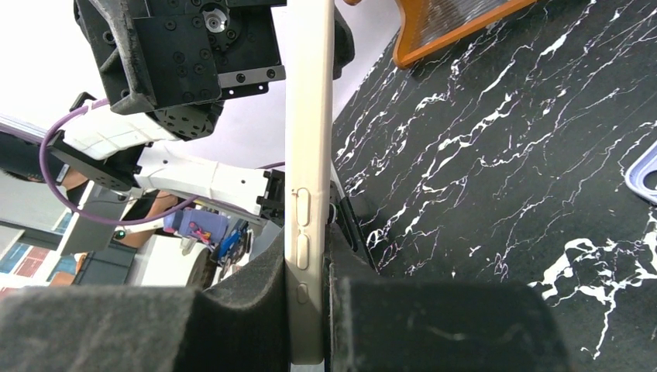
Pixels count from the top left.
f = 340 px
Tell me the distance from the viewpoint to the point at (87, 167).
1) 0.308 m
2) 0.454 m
2)
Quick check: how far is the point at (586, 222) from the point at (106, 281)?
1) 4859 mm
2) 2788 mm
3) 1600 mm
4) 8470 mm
2)
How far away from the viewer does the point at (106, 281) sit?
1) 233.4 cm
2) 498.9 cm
1)
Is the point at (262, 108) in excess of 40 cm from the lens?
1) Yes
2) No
1)
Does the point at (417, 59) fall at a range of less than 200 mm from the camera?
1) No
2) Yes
1)
